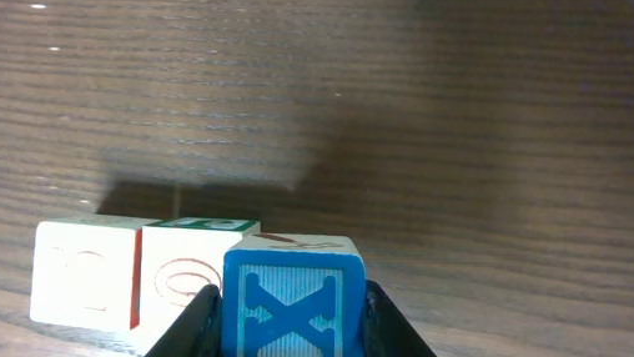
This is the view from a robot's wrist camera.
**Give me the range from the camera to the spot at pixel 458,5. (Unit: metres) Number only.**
0.138

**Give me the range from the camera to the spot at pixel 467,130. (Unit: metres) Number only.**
0.138

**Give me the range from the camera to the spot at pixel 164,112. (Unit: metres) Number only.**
0.140

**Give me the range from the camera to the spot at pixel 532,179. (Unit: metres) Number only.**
0.138

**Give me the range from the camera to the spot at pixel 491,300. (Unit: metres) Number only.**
0.138

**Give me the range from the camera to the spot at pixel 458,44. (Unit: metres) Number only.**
0.138

